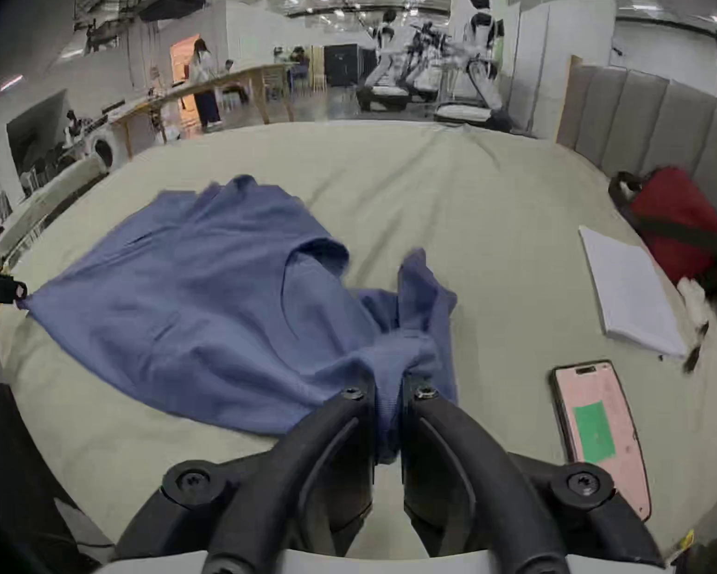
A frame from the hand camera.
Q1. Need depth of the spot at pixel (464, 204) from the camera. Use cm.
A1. 36.4 cm

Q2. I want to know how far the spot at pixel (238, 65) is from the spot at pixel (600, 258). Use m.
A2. 2.302 m

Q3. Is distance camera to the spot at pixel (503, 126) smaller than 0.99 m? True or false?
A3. false

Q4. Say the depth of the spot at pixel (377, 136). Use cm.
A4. 64.4 cm

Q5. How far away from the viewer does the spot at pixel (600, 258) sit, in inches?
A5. 10.1 in

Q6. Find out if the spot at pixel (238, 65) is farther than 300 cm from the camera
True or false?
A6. false

